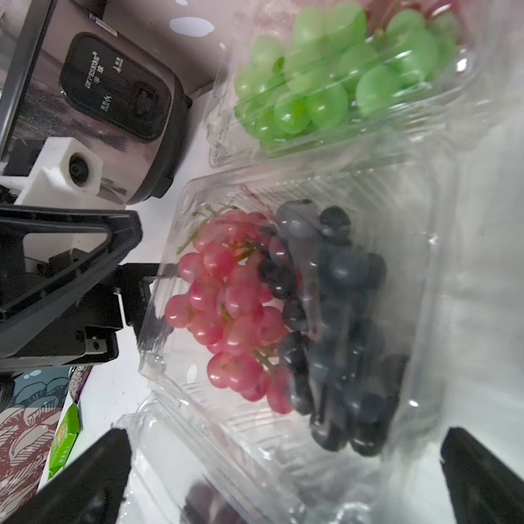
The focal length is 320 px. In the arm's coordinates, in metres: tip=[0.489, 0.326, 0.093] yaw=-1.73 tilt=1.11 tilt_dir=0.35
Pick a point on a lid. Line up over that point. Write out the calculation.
Lid: pixel (3, 64)
Going straight down, the gripper lands at: (405, 438)
Offset right in the image ≈ -0.240 m
Offset up in the image ≈ 0.276 m
Image right, in the arm's axes = (cos(yaw), sin(yaw)) = (cos(-1.73), sin(-1.73)) = (-0.159, -0.987)
Image up, in the arm's axes = (-sin(yaw), cos(yaw)) = (0.987, -0.159)
Move = offset right × image right + offset up × image up = -0.240 × (-0.159, -0.987) + 0.276 × (0.987, -0.159) = (0.311, 0.193) m
New position = tip + move = (0.489, 0.326) + (0.311, 0.193) = (0.800, 0.519) m
Length of the move = √(0.311² + 0.193²) = 0.366 m
Lined up to begin with (within 0.02 m)? 0.366 ≥ 0.02, so no
